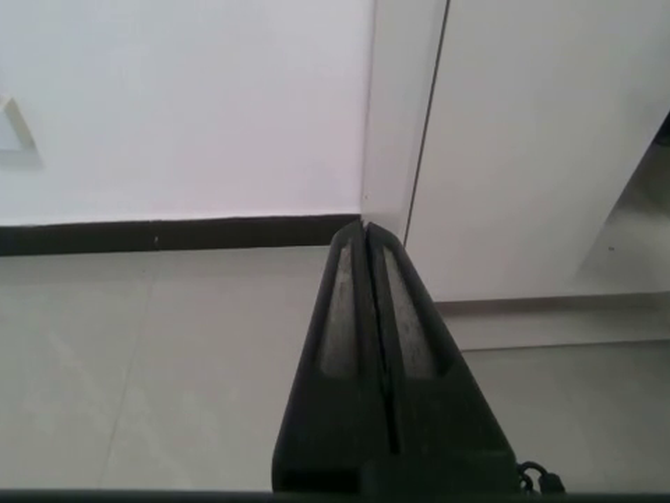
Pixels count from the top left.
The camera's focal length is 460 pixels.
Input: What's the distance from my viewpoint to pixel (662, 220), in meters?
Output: 0.821
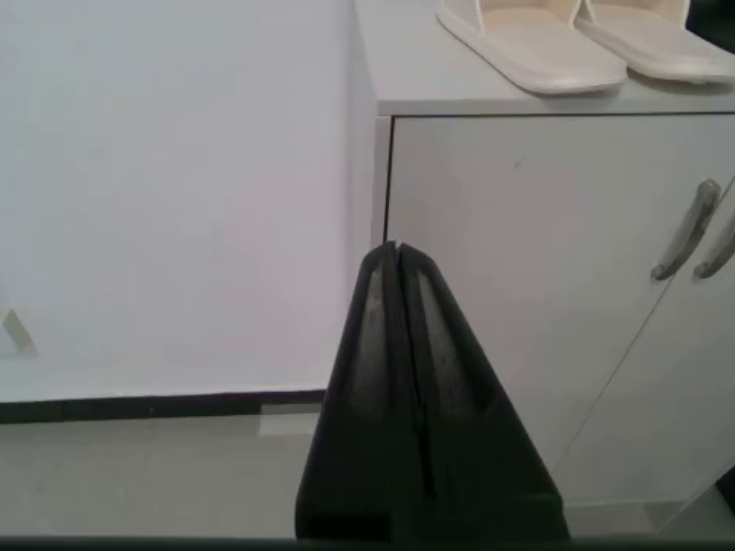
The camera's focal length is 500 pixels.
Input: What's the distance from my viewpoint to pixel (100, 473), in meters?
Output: 0.933
